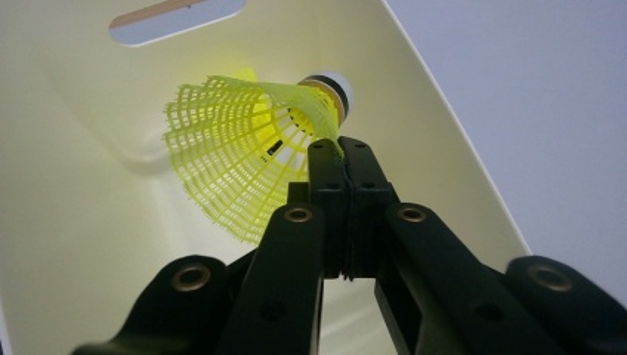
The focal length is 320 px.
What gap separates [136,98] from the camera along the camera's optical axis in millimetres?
234

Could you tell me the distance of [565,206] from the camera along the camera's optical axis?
288 mm

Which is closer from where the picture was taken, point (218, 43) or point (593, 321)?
point (593, 321)

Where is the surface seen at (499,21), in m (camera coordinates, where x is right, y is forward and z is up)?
(0.197, 0.339, 0.166)

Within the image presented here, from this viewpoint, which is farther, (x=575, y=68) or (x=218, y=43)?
(x=575, y=68)

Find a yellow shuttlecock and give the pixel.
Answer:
(244, 156)

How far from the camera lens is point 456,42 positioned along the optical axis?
1.073 ft

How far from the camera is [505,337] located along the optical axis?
1.85 inches

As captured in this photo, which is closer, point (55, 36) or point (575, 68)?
point (55, 36)

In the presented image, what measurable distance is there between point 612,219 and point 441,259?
33.3 centimetres

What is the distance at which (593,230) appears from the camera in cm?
28.4

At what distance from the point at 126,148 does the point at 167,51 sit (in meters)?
0.091

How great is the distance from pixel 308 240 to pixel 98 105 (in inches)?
8.51

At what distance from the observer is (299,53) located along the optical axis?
26.1cm

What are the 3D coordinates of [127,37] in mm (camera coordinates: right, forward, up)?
(-173, 297, 131)

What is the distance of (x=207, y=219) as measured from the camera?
256mm

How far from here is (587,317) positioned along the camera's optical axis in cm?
5.3
